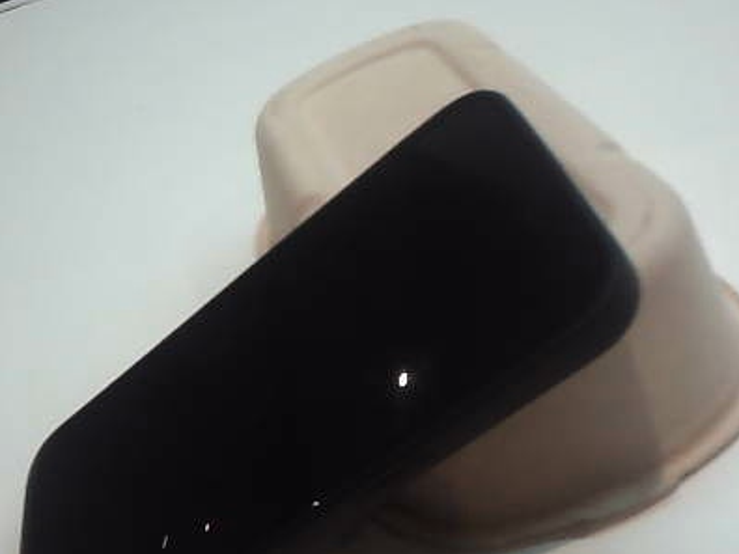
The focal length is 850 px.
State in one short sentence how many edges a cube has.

A cube has 12 edges.

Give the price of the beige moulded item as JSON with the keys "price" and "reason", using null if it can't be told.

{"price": null, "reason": "The price can't be told from the photo."}

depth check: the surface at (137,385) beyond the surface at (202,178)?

No.

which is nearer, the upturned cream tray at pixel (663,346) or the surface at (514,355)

surface at (514,355)

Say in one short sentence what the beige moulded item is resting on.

It is resting on a white surface.

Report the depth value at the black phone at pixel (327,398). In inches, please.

6.9

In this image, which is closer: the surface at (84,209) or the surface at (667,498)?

surface at (667,498)

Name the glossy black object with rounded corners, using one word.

Phone

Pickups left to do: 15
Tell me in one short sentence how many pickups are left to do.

There are 15 pickups left to do.

